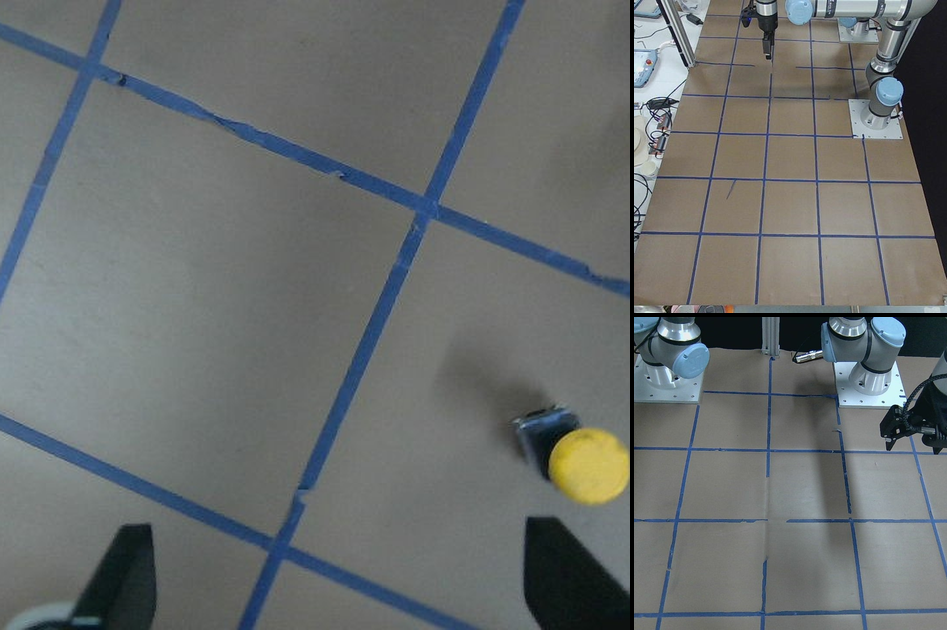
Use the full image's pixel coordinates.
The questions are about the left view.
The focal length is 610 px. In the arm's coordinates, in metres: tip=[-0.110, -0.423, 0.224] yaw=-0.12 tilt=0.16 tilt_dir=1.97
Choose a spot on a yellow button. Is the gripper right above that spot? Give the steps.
Yellow button: at (588, 464)
Where the gripper would land: (340, 423)
Gap right in the image ≈ 0.125 m
Gap up in the image ≈ -0.011 m
Image right, in the arm's axes = (cos(yaw), sin(yaw)) = (cos(-0.12), sin(-0.12)) = (0.993, -0.120)
Image up, in the arm's axes = (-sin(yaw), cos(yaw)) = (0.120, 0.993)
Move = gap right · image right + gap up · image up = 0.125 · (0.993, -0.120) + (-0.011) · (0.120, 0.993) = (0.123, -0.026) m
New position = tip + move = (-0.110, -0.423) + (0.123, -0.026) = (0.013, -0.449) m
Distance to move = √(0.123² + (-0.026)²) = 0.126 m
Lined up (within 0.02 m)? 0.126 ≥ 0.02, so no
